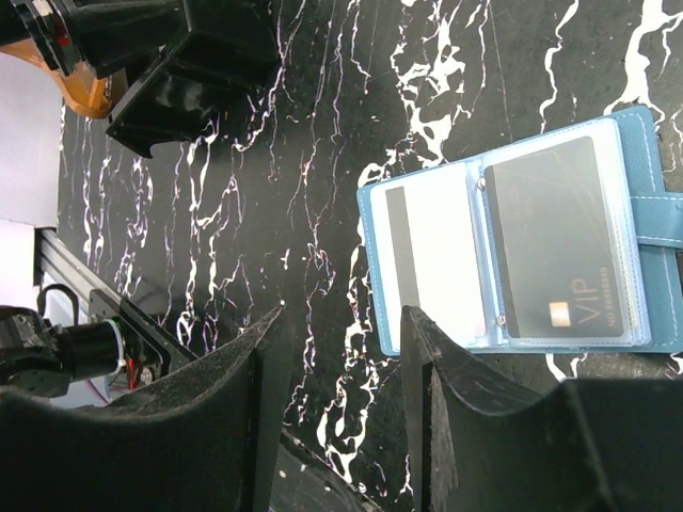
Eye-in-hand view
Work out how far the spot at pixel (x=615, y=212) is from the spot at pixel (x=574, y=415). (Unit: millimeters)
Straight-line distance, the spot at pixel (x=615, y=212) to the spot at pixel (x=574, y=415): 181 mm.
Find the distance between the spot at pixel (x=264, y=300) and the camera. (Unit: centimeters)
In camera coordinates, the spot at pixel (x=264, y=300) has a depth of 37.4 cm.
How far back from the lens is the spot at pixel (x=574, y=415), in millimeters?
From the lens, the spot at pixel (x=574, y=415) is about 33 mm away.
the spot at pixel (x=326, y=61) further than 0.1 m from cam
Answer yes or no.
yes
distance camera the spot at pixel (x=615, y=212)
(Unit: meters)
The distance between the lens and the spot at pixel (x=615, y=212) is 0.183 m.
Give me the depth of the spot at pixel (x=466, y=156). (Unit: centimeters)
From where the picture was taken, the spot at pixel (x=466, y=156) is about 24.6 cm away.
